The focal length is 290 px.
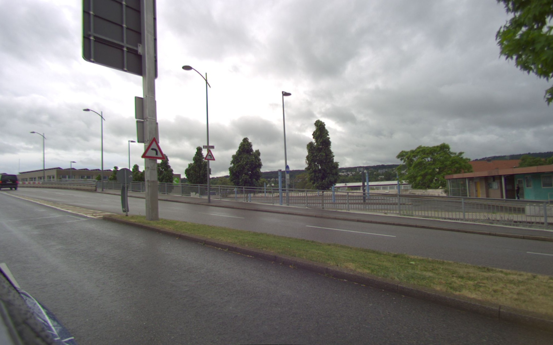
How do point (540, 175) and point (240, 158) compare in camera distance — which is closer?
point (240, 158)

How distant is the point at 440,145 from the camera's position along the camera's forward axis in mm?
49056

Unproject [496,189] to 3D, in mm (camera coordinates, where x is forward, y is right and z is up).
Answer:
(32169, 25070, -1970)

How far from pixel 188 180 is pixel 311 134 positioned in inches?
477

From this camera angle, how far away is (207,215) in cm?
1302

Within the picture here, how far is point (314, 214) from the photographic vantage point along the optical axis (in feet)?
45.3

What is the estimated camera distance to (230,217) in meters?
12.6

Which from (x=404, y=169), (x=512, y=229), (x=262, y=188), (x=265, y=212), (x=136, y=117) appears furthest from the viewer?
(x=404, y=169)

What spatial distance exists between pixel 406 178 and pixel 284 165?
120 feet

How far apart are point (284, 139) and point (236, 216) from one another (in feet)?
25.0

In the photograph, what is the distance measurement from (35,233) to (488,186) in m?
40.7

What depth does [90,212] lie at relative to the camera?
13.5m

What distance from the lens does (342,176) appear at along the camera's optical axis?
642 inches

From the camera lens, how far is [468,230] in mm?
10166

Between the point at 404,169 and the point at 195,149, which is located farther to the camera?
the point at 404,169

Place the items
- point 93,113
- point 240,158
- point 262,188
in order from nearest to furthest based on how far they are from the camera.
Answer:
1. point 262,188
2. point 240,158
3. point 93,113

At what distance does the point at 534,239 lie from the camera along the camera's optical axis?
9116mm

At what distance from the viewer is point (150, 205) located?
17.9m

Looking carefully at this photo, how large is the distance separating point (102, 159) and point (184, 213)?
75.4ft

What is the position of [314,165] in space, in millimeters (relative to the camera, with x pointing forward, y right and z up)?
(16229, 2406, 338)

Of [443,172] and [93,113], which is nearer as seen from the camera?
[93,113]

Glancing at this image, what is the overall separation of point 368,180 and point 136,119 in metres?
44.0

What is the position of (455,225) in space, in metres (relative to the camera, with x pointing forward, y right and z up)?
(11.01, 7.01, -2.01)
